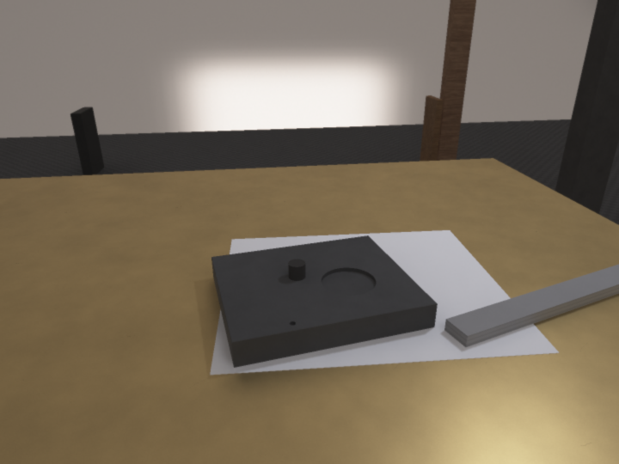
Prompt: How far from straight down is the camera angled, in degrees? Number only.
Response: 66

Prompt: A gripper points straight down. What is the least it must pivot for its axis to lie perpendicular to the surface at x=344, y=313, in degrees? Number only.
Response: 0

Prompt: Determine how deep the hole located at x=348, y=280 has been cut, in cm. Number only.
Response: 0.4

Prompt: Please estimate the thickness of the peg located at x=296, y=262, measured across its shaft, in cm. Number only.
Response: 1.6

